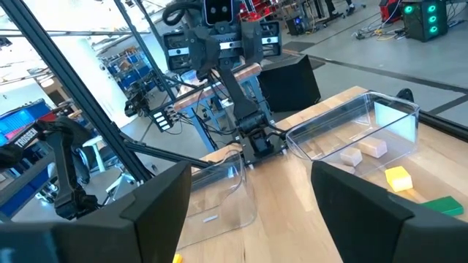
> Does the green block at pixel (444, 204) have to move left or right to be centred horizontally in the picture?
left
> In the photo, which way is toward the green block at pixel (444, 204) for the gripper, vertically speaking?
down
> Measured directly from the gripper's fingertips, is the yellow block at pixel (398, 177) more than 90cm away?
no
